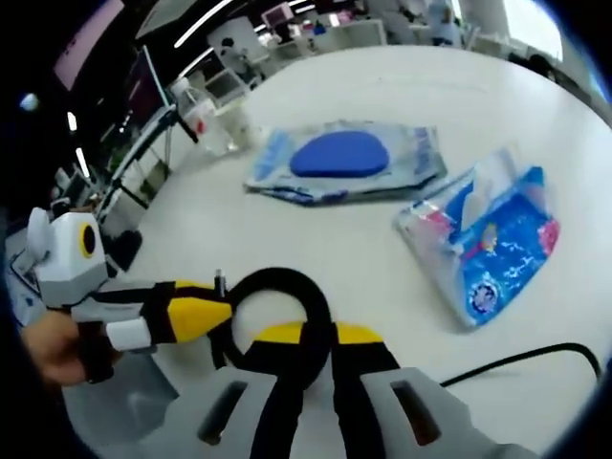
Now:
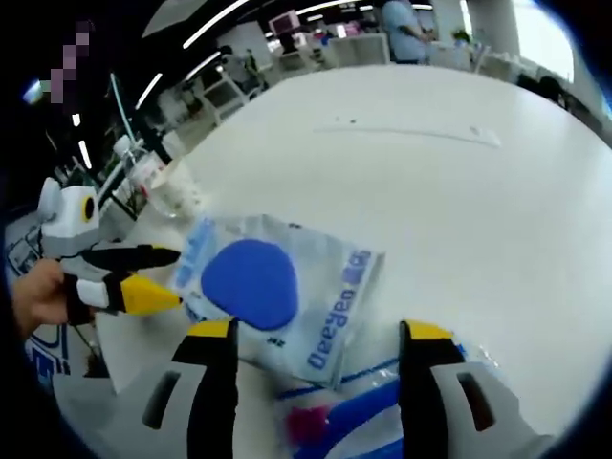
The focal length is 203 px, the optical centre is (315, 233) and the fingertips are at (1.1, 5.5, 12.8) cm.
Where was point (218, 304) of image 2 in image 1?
[313, 174]
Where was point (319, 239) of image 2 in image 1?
[391, 125]
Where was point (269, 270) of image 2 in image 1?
[357, 144]
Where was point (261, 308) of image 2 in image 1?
[358, 163]
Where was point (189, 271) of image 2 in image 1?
[270, 167]
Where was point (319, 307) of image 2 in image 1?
[407, 152]
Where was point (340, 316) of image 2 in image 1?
[425, 148]
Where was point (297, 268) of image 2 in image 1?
[381, 139]
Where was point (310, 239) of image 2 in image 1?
[384, 126]
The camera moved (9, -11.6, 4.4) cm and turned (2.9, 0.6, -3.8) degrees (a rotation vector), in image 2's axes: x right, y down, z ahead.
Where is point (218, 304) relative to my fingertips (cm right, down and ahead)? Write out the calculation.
In image 1: (313, 174)
Lens distortion: too large to triangulate
Depth by eye ≈ 16.1 cm
Right of the camera ≈ -8.8 cm
Down from the camera ≈ 6.5 cm
Offset = (right, down, depth) - fingertips = (-8.8, 6.5, 16.1) - (1.1, 5.5, 12.8) = (-9.9, 1.0, 3.3) cm
Is that point where the fingertips would close? no
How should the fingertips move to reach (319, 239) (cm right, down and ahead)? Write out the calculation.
In image 1: (391, 125)
Lens distortion: too large to triangulate
Depth by eye ≈ 16.6 cm
Right of the camera = (x - centre x) · depth / focal length = (319 - 315) · 16.6 / 203 = 0.3 cm
Down from the camera = (y - centre y) · depth / focal length = (239 - 233) · 16.6 / 203 = 0.5 cm
Offset = (right, down, depth) - fingertips = (0.3, 0.5, 16.6) - (1.1, 5.5, 12.8) = (-0.8, -5.0, 3.8) cm
Is that point where the fingertips would close? no
